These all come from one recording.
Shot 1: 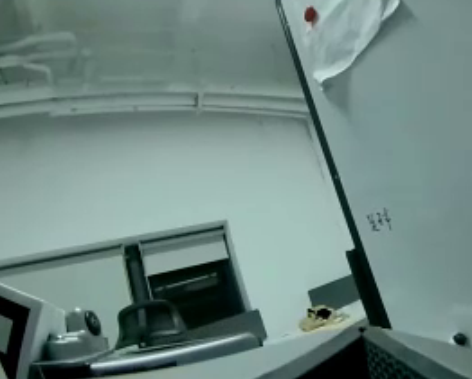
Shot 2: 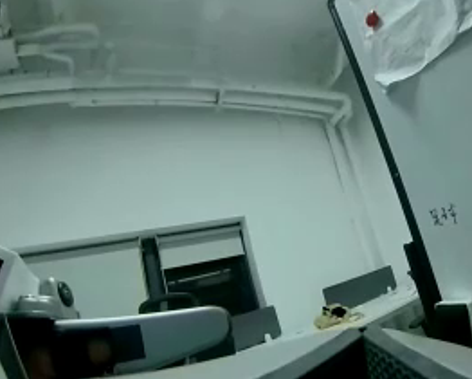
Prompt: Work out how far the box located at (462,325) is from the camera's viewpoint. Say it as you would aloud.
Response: twenty-six centimetres

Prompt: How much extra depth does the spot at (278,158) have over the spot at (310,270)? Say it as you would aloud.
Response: thirty-nine centimetres

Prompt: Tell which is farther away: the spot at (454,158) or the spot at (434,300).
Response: the spot at (434,300)

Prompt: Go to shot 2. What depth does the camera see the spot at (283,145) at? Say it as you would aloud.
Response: two hundred eighty-two centimetres

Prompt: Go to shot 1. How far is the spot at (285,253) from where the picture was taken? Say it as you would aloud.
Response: two hundred forty-five centimetres

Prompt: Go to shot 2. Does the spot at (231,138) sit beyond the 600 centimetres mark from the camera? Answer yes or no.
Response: no

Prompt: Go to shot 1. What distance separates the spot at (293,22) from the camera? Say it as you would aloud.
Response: fifty centimetres

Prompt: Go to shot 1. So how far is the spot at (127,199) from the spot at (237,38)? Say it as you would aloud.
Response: one hundred eighty-three centimetres

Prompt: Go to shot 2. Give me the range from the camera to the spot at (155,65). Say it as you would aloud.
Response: two hundred seventy-five centimetres

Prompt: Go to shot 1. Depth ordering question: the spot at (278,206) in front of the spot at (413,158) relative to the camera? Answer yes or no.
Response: no

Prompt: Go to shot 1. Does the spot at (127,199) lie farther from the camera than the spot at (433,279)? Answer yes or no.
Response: yes

